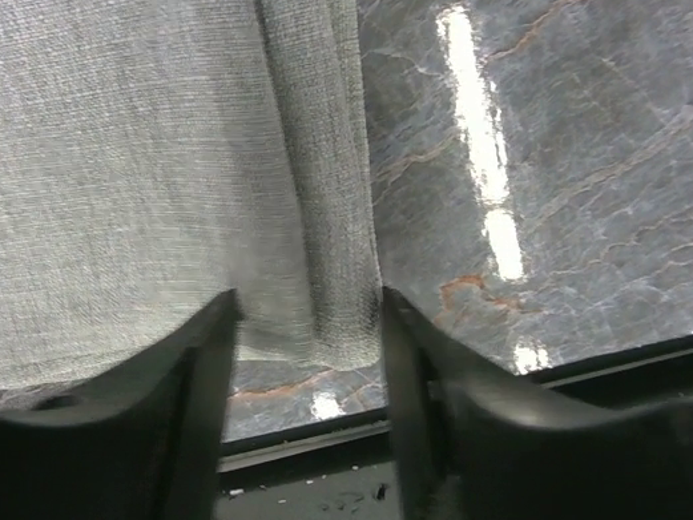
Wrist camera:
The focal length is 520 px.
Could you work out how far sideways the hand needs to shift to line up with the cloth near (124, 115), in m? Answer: 0.051 metres left
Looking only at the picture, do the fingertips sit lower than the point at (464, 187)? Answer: yes
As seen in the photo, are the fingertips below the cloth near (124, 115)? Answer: yes
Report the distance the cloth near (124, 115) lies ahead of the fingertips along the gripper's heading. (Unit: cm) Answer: 3.9 centimetres
